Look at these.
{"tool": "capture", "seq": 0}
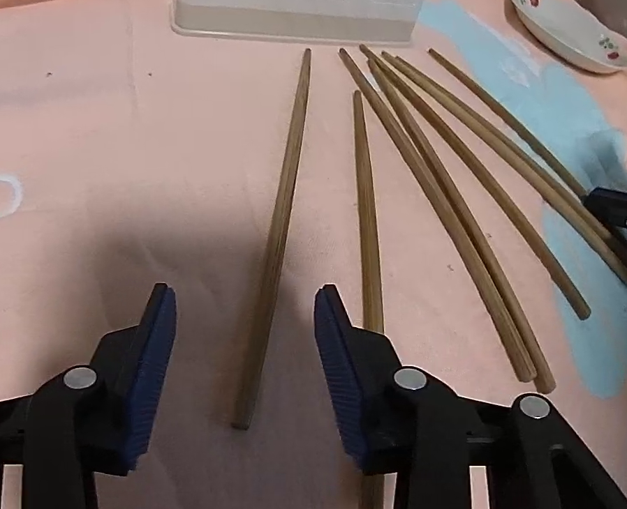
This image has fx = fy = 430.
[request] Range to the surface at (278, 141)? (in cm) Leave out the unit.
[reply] 21.5
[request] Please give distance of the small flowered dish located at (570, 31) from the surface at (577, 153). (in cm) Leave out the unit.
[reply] 31.2
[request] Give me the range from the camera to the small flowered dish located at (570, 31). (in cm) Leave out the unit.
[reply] 45.7
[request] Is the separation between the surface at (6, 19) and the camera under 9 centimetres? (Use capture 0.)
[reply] Nope.
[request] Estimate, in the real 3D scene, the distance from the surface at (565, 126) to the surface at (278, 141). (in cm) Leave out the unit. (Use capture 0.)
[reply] 26.1
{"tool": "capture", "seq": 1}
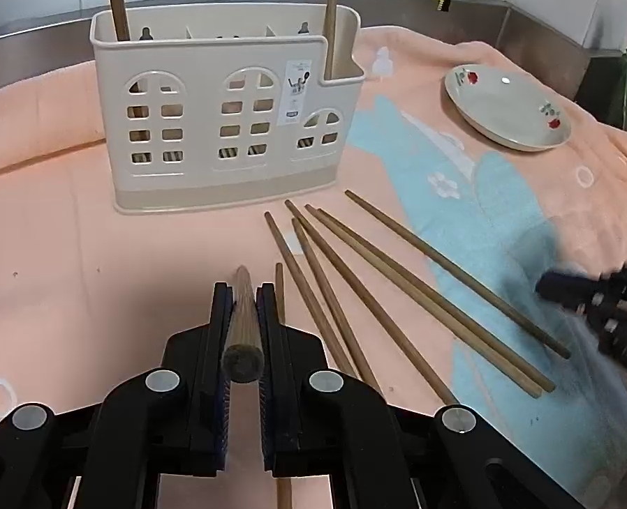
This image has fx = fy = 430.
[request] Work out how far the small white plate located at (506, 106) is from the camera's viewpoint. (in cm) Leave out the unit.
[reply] 53.4
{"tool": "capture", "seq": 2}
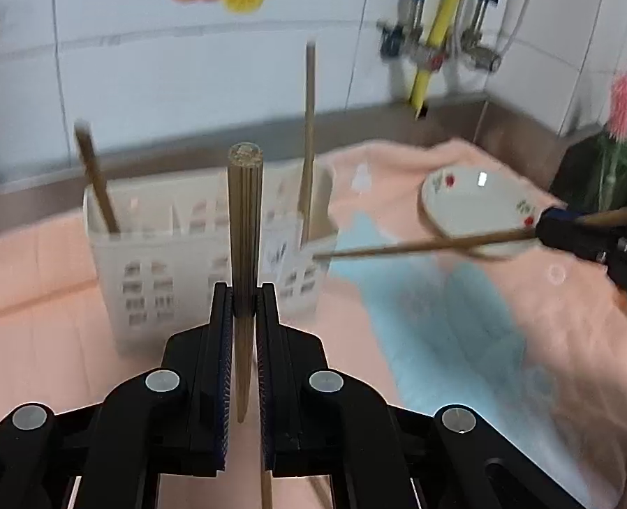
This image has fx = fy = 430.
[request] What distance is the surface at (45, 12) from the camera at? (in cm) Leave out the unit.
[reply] 24.9
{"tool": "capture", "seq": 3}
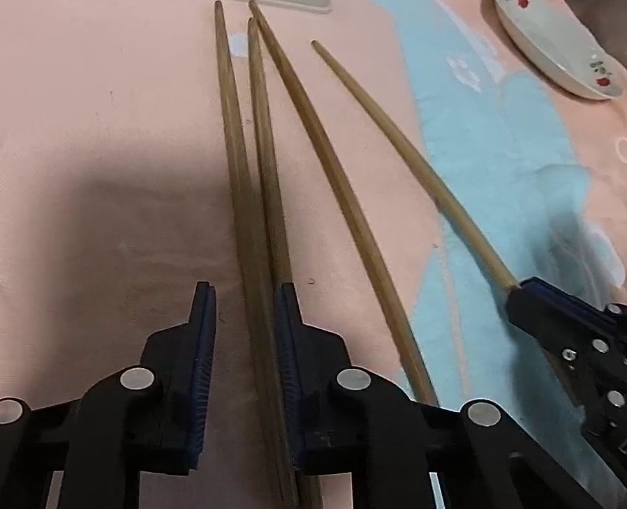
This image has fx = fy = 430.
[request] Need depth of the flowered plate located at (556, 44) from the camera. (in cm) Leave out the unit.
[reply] 40.4
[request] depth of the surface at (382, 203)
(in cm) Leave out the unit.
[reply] 18.9
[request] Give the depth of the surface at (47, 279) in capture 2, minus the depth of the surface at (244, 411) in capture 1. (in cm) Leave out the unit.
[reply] 11.2
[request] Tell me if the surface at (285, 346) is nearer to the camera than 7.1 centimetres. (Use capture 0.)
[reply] Nope.
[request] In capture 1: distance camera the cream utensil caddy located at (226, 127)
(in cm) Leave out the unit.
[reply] 27.9
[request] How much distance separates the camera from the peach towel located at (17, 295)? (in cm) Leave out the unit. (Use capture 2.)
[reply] 33.5
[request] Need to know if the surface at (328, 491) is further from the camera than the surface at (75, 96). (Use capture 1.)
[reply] Nope.
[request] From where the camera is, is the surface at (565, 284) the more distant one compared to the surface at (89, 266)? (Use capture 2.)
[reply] Yep.
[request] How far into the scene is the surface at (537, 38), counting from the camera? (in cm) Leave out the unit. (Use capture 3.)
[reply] 39.5
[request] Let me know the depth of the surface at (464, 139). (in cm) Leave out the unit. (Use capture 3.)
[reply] 24.1
